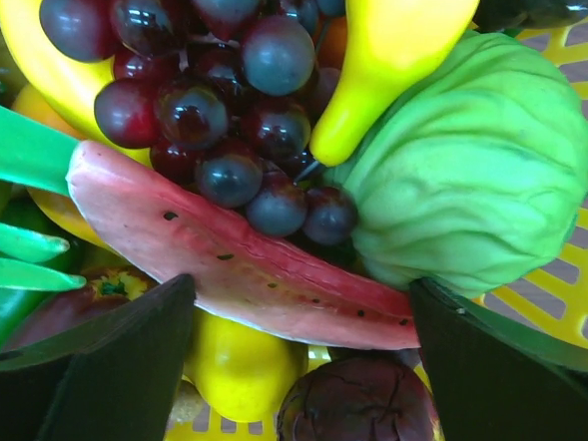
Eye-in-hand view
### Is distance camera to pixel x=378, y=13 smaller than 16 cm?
Yes

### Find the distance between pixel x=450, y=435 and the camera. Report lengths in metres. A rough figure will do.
The depth is 0.10 m.

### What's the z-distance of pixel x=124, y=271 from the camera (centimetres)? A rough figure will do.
I'd say 17 cm.

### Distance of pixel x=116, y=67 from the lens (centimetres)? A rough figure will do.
Estimated at 12 cm.

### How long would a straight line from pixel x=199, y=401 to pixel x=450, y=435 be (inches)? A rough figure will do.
It's about 5 in.

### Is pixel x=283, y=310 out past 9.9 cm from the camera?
Yes

